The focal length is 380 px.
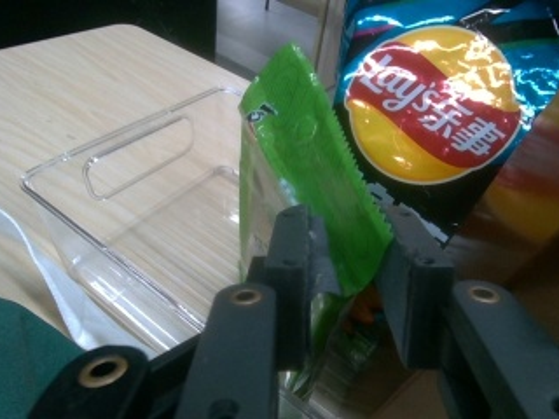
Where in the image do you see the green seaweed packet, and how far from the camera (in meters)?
[310,184], 0.109 meters

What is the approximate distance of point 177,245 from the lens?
27.8 cm

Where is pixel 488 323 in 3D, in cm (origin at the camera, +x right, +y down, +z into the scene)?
(3.4, 1.9, 5.9)

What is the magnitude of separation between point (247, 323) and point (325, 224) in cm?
4.6

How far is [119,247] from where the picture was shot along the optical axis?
0.894 feet

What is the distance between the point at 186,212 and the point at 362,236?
230mm

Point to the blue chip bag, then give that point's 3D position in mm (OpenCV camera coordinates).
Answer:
(437, 112), at (56, -34, 130)

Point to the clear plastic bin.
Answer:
[126,201]

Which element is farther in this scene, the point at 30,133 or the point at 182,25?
the point at 182,25

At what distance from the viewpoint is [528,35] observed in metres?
0.12

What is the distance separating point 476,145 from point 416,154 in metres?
0.02

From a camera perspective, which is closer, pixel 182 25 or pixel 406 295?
pixel 406 295

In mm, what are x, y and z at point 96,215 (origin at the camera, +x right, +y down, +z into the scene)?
(-133, 5, 289)

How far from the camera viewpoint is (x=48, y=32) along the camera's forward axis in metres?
1.20

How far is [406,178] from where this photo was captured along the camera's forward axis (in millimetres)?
135

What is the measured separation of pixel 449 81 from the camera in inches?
5.04

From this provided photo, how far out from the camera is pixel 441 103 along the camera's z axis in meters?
0.13

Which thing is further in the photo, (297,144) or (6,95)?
(6,95)

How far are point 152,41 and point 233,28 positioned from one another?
5.993 feet

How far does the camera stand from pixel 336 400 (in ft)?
0.69
